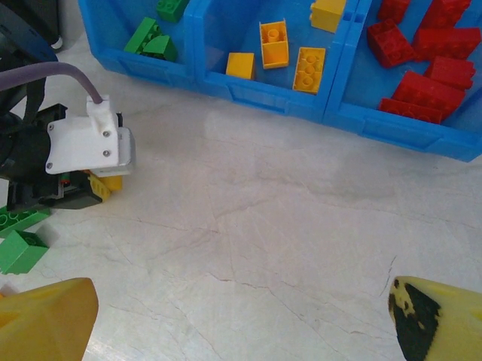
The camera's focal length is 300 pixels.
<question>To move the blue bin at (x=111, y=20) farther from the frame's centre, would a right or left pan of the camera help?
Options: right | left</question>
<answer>right</answer>
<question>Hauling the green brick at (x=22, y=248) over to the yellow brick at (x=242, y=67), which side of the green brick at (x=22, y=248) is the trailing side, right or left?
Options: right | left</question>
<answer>left</answer>
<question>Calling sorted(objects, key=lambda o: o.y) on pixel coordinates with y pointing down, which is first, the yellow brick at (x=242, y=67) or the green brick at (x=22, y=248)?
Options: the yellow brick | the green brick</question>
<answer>the yellow brick</answer>
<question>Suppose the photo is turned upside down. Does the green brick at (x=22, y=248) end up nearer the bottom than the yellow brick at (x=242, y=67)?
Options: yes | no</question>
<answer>no</answer>
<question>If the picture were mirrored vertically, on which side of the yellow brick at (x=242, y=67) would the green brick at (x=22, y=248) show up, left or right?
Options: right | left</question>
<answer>left</answer>
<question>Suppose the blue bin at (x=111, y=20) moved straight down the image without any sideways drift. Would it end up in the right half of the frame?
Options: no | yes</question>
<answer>no</answer>
